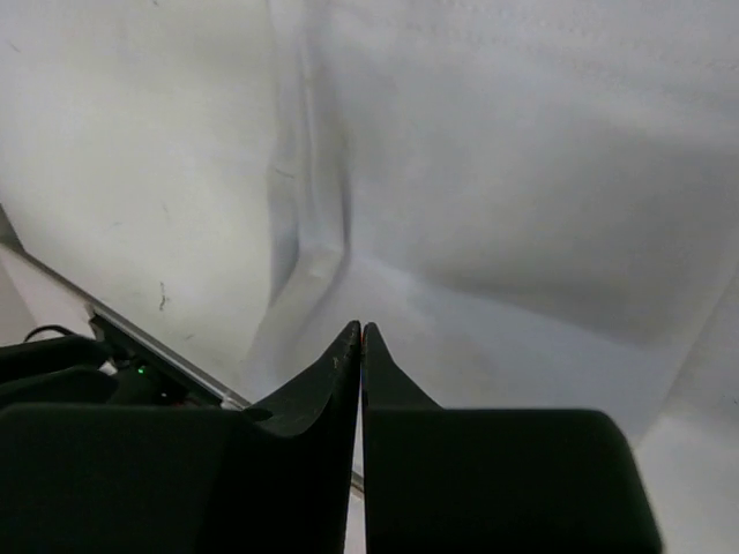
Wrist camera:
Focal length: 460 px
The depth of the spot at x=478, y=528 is 29 mm.
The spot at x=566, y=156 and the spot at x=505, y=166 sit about 20 mm from each other.
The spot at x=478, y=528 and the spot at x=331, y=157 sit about 177 mm from each other.
